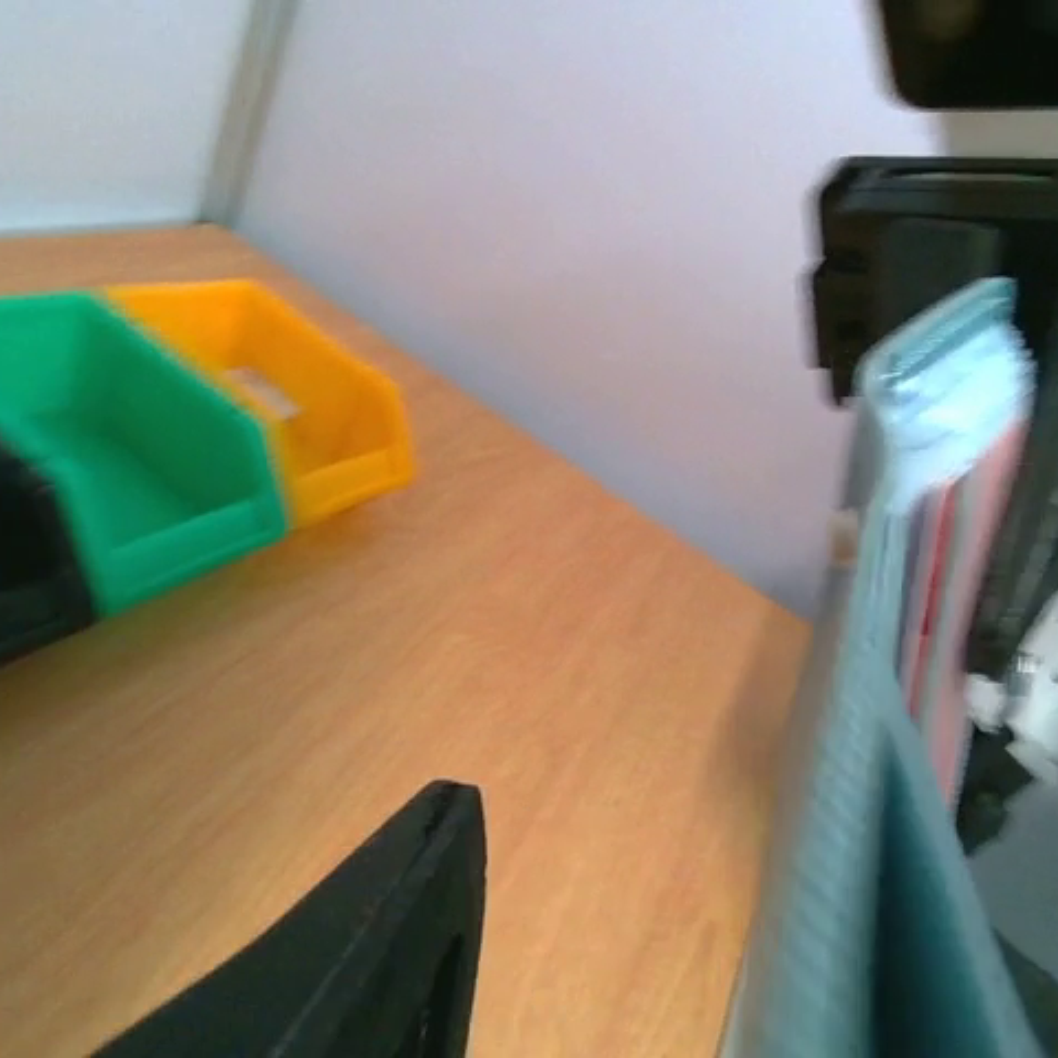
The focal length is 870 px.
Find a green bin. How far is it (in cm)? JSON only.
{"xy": [159, 472], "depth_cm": 50.8}
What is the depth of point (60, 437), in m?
0.504
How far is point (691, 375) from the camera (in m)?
0.759
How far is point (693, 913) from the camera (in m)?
0.459
